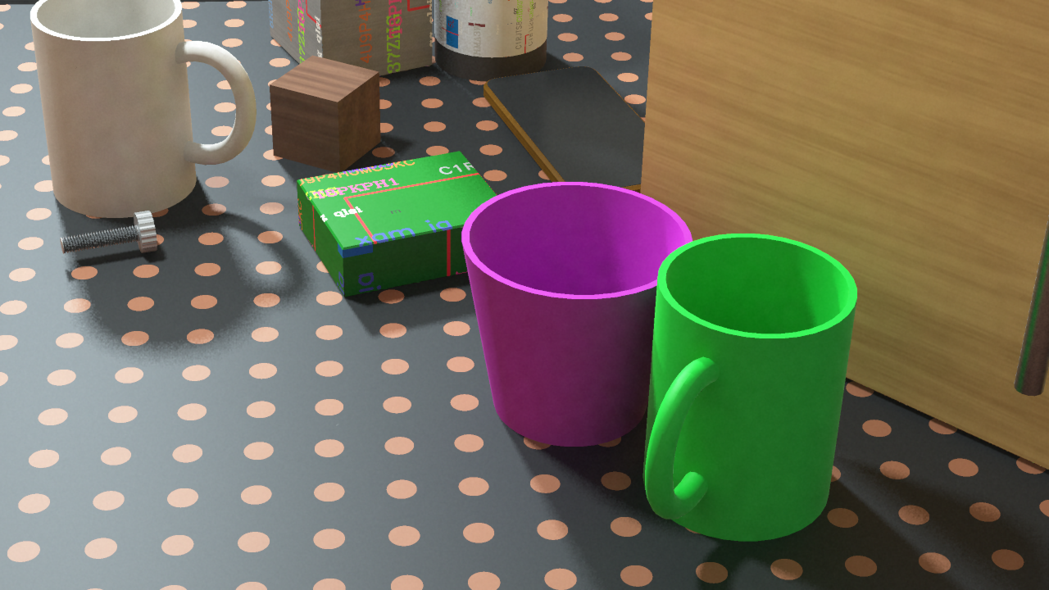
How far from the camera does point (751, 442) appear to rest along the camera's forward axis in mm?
655

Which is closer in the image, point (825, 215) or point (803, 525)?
point (803, 525)

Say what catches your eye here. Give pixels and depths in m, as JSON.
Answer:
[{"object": "mug", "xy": [126, 103], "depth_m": 0.844}]

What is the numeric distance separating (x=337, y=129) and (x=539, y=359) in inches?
9.98

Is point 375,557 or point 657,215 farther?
point 657,215

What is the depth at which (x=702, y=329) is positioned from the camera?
63.8cm

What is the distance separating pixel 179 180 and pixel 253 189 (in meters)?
0.038

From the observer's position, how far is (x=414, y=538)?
0.677 meters

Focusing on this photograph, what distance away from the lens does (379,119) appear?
0.941 metres

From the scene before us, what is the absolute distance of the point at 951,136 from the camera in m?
0.686

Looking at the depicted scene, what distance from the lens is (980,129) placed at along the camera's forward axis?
676mm

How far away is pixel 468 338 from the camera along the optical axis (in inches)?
31.21

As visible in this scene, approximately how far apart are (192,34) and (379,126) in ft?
0.585

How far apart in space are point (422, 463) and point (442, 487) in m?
0.017

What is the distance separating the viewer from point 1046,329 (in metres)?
0.651

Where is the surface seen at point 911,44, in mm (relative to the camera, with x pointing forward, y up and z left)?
(681, 95, -147)

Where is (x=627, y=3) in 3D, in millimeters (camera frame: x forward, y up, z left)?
(1111, 180, -63)

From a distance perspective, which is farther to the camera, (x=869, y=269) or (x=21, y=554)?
(x=869, y=269)
